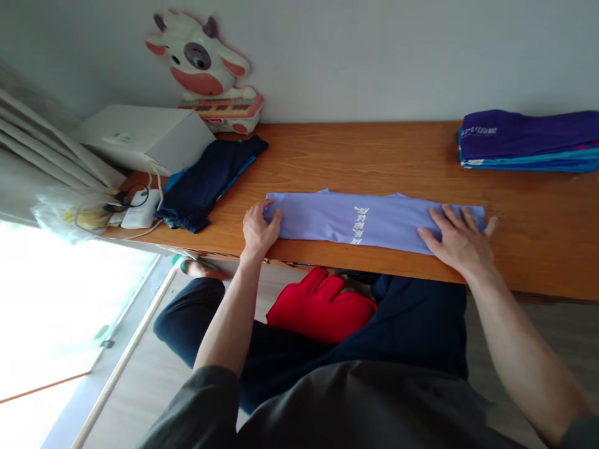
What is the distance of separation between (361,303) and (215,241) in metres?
0.47

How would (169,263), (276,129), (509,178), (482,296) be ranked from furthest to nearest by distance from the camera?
(169,263) > (276,129) > (509,178) > (482,296)

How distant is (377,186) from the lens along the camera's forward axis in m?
0.47

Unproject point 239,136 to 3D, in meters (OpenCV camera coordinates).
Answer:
(-0.198, -0.384, 0.642)

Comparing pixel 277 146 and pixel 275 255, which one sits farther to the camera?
pixel 277 146

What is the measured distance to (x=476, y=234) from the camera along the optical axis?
14.12 inches

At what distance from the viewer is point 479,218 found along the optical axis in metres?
0.39

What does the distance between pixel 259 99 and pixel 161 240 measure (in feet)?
1.97

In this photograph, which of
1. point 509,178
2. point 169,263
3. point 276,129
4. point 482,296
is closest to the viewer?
point 482,296

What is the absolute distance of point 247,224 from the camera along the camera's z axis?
0.42m

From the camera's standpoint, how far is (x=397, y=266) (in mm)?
384

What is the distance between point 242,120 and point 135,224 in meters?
0.48

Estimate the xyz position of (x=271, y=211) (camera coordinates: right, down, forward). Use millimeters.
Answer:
(-66, -42, 457)

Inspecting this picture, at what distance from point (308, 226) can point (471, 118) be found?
527 millimetres

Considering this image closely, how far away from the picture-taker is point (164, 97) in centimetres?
68.4

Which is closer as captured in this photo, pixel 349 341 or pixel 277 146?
pixel 349 341

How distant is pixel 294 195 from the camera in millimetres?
483

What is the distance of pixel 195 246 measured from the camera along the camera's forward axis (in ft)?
1.65

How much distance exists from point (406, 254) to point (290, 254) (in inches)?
9.44

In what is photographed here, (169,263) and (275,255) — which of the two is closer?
(275,255)

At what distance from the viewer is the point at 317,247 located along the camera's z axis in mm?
422

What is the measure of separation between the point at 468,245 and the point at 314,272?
1.508 feet

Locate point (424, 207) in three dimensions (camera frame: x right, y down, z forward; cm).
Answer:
(27.6, -4.8, 42.2)
